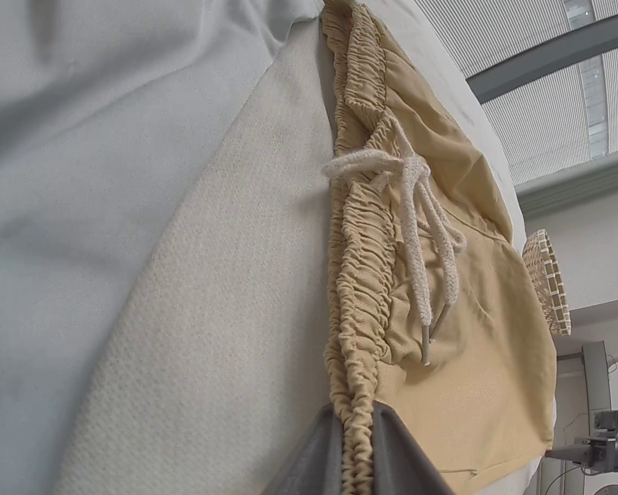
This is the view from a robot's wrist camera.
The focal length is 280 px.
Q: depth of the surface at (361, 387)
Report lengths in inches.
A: 3.0 inches.
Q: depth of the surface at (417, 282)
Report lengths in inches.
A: 4.3 inches.
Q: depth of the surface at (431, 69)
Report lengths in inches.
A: 15.5 inches.
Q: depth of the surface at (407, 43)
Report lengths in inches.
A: 13.8 inches.
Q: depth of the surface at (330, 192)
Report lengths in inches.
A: 5.2 inches.
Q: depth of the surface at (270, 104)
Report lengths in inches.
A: 5.0 inches.
